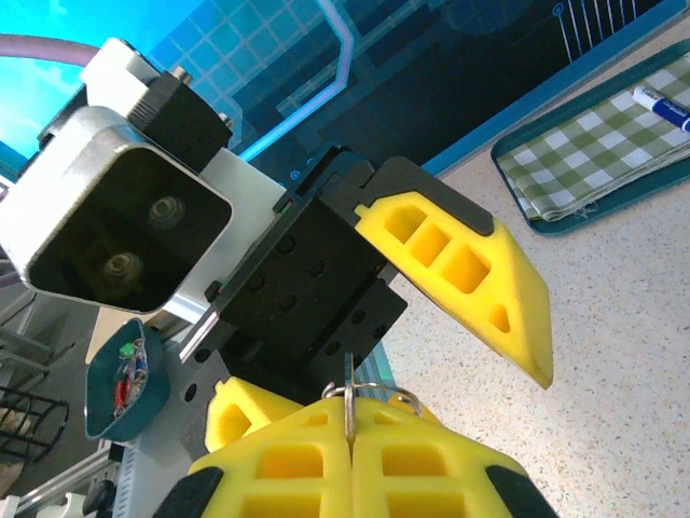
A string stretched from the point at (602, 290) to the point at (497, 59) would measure 420 millimeters.
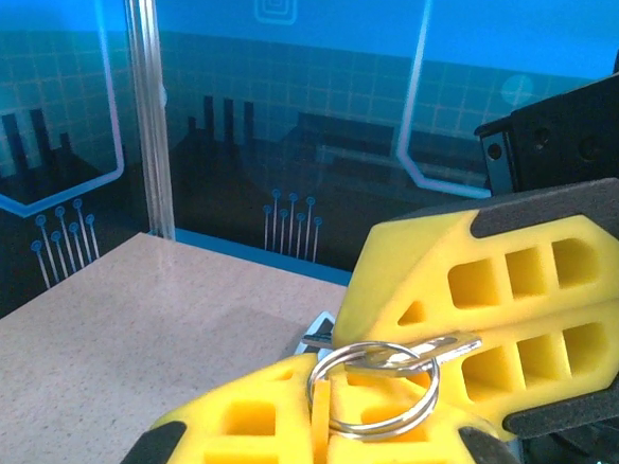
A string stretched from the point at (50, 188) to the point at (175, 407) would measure 417 millimeters.
